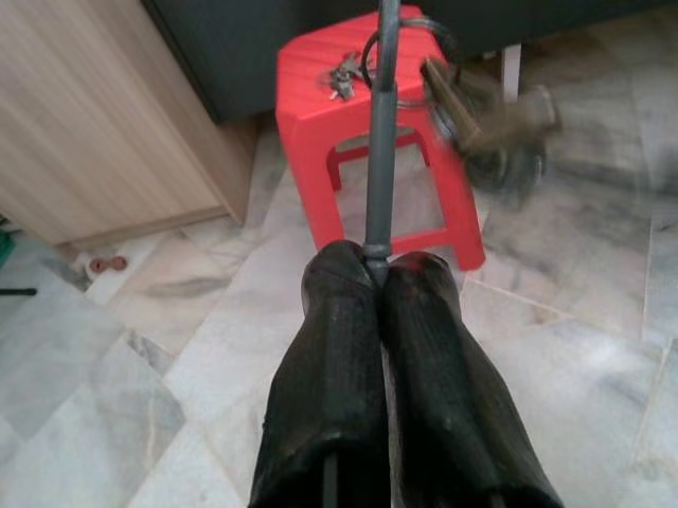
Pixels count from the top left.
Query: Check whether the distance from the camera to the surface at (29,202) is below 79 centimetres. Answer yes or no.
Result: no
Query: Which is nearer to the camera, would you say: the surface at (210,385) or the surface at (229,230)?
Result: the surface at (210,385)
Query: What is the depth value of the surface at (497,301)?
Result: 85.5 centimetres
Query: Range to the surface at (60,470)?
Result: 88.2 centimetres
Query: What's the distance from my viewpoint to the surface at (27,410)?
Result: 99.6 centimetres
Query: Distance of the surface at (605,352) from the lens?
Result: 74.6 centimetres
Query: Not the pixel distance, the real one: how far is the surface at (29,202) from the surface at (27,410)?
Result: 50.7 centimetres
